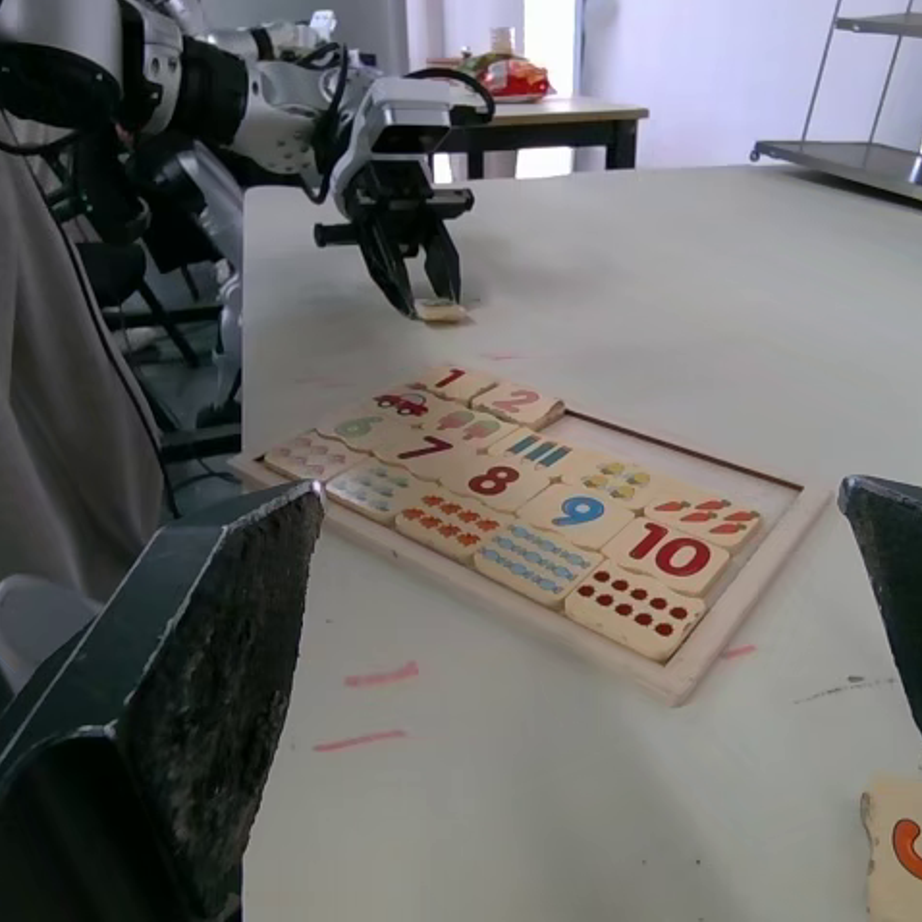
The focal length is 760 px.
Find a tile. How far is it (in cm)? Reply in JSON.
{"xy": [620, 604], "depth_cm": 22.3}
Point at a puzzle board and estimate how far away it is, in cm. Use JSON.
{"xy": [612, 537], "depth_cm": 25.2}
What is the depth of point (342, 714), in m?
0.195
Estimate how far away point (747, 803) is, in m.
0.172
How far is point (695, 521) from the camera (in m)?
0.258
